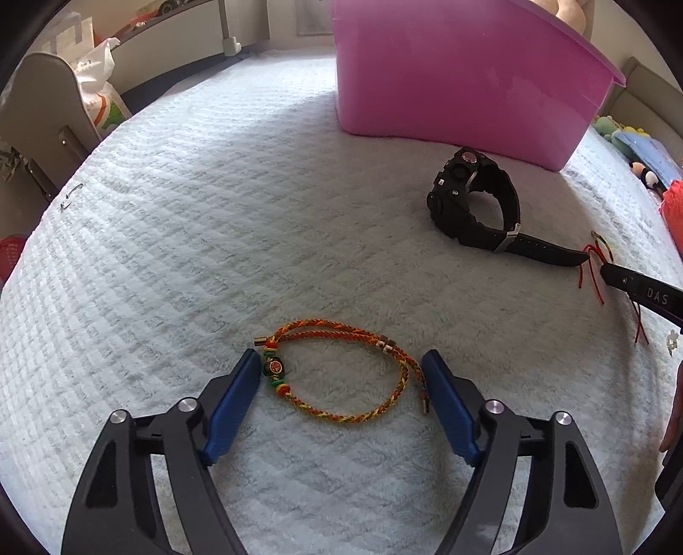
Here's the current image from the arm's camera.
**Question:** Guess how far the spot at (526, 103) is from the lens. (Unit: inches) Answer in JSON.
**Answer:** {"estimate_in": 6.4}

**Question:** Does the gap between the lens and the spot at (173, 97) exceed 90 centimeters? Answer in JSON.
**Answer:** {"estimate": false}

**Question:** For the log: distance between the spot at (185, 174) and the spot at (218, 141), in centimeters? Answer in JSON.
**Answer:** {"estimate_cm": 6.3}

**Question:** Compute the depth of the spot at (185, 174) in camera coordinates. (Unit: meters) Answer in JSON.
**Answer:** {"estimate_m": 0.194}

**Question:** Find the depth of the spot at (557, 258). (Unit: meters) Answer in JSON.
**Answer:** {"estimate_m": 0.138}

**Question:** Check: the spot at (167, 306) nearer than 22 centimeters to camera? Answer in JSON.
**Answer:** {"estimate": true}

